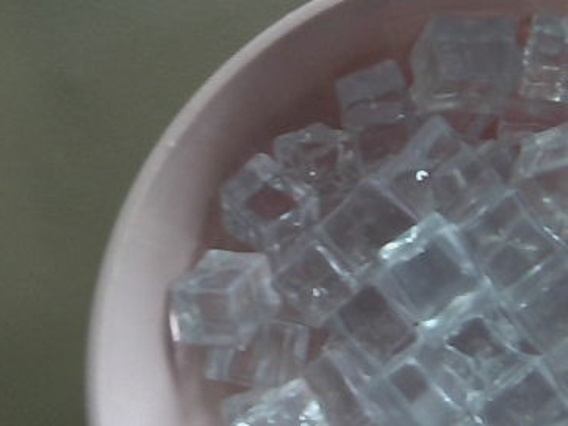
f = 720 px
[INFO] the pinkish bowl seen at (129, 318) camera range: 18cm.
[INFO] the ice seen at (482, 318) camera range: 20cm.
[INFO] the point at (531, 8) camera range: 19cm.
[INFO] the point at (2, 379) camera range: 27cm.
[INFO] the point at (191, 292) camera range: 21cm.
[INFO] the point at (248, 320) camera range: 21cm.
